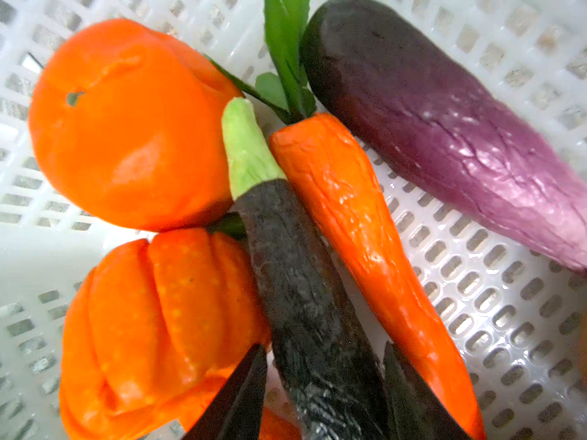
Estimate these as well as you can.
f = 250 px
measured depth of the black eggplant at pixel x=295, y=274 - 81 millimetres
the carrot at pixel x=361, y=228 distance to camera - 87 millimetres
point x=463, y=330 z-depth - 104 millimetres
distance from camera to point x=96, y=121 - 84 millimetres
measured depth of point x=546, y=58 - 64 millimetres
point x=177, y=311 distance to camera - 81 millimetres
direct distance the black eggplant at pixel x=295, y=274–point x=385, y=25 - 85 millimetres
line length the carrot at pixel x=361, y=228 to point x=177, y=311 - 64 millimetres
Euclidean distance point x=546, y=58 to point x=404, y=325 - 90 millimetres
